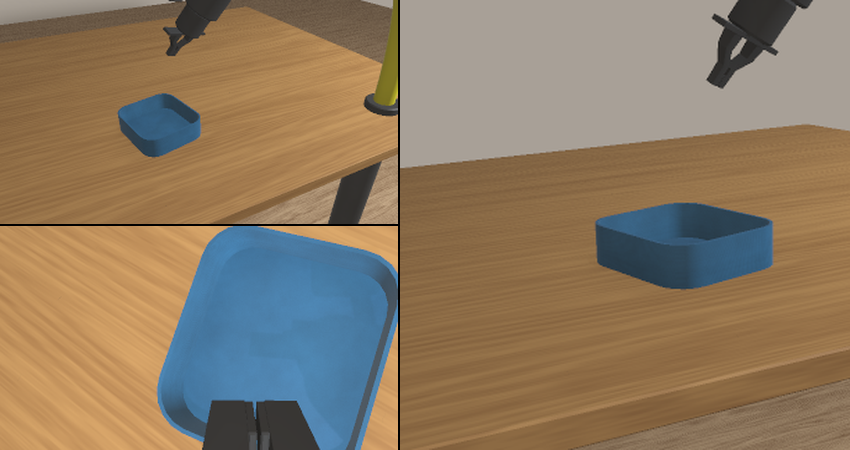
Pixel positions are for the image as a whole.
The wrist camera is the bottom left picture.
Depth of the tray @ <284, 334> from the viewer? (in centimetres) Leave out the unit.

29.7

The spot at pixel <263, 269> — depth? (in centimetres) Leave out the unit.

30.9

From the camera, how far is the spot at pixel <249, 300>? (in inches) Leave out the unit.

12.2

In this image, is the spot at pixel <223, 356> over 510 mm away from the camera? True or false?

False.

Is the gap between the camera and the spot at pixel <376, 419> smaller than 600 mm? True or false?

True.

